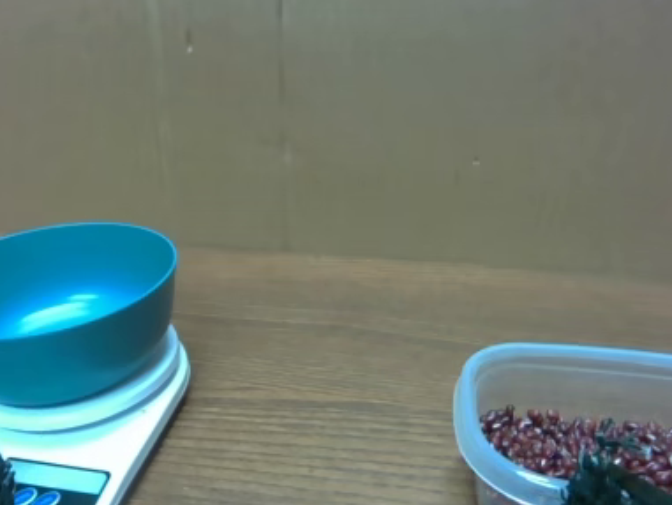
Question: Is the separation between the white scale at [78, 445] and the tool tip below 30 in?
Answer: yes

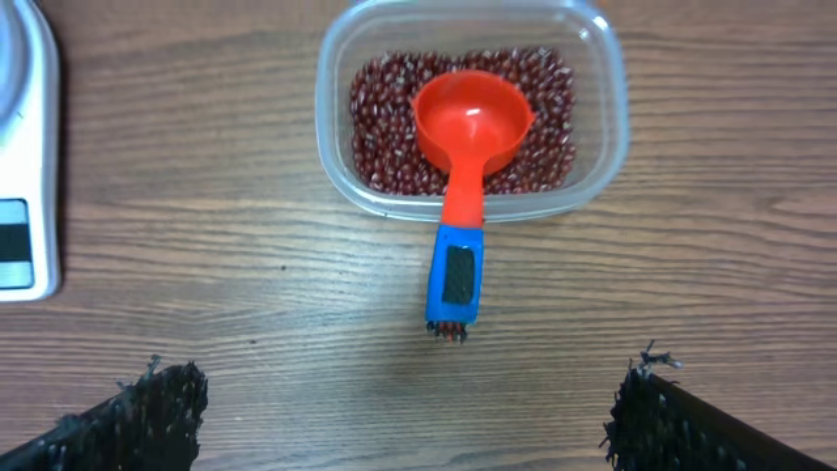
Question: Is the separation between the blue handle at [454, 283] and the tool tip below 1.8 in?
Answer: no

